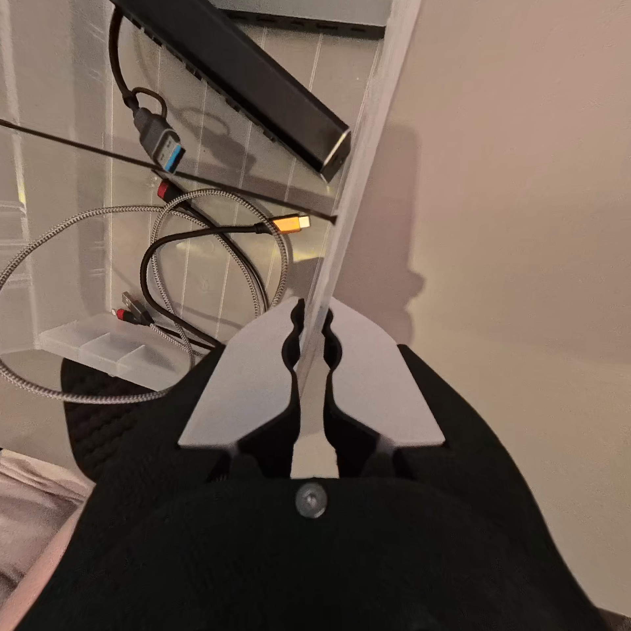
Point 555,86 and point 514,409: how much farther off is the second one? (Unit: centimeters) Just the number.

5.9

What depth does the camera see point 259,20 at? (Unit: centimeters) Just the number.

15.4

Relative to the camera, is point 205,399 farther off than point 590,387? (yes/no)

no

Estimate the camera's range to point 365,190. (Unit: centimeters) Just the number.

17.6

